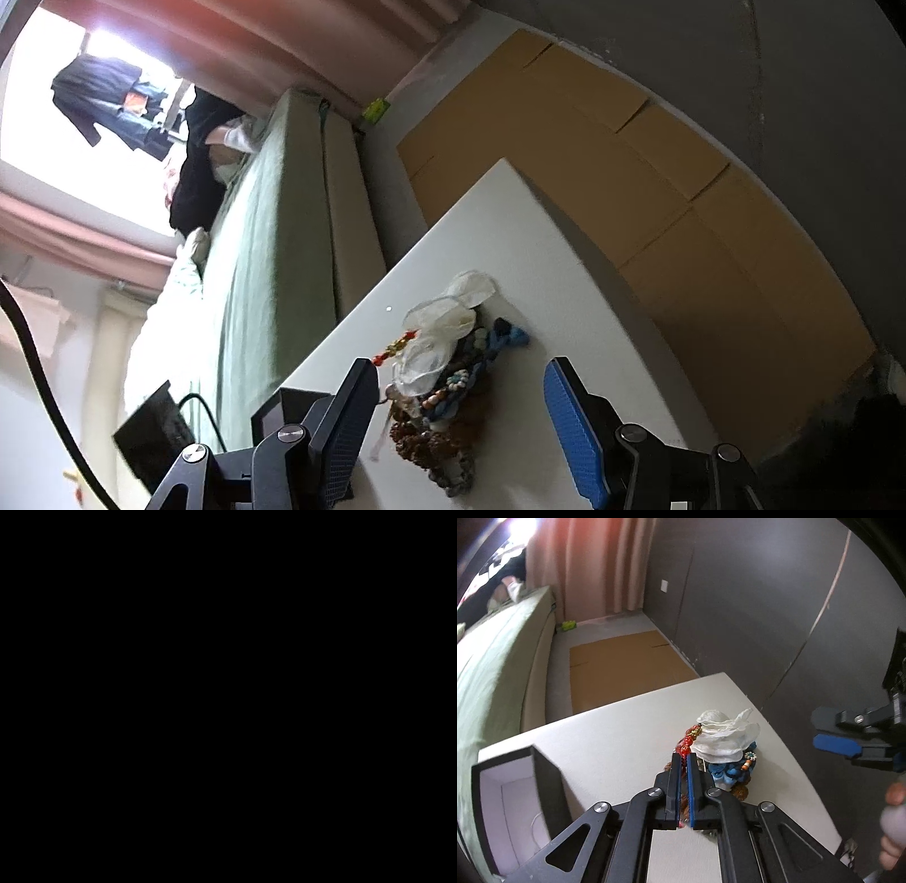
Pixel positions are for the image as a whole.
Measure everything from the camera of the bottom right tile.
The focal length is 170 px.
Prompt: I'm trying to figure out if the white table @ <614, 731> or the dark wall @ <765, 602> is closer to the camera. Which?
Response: the white table

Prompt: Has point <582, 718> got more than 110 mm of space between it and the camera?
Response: yes

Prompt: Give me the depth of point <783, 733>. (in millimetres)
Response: 579 mm

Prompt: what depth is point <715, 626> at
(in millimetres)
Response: 724 mm

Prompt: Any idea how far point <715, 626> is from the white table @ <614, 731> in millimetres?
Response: 722 mm

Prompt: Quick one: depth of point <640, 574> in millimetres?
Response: 1057 mm

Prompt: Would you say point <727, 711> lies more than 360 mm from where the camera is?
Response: no

